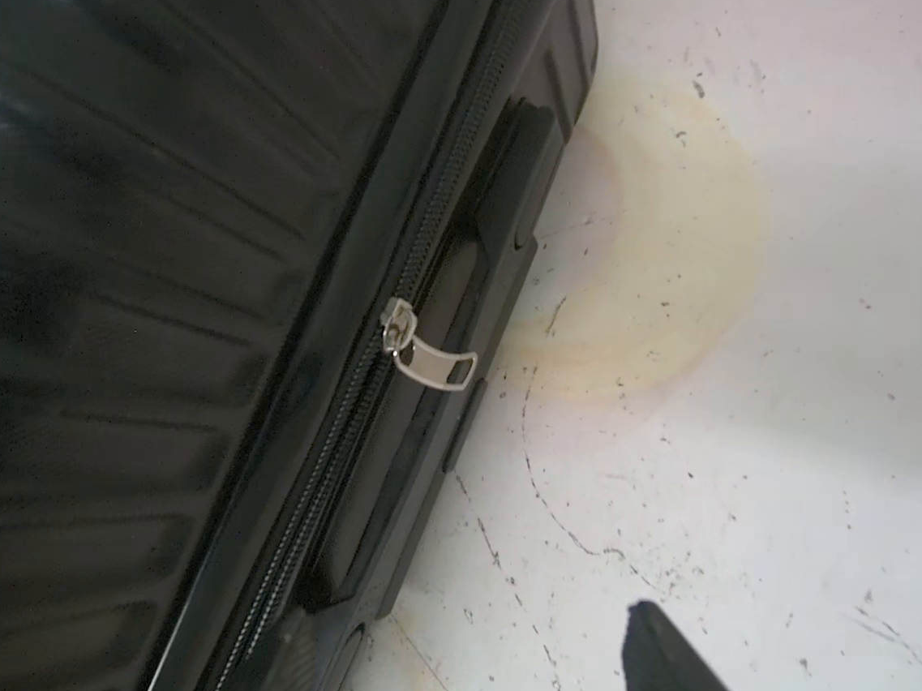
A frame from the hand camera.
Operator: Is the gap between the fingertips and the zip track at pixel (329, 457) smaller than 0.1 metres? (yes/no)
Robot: yes
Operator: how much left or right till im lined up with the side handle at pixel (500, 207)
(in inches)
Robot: right by 0.5 inches
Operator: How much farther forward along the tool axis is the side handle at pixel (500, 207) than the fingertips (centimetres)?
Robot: roughly 12.3 centimetres
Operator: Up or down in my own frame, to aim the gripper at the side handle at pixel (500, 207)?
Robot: up
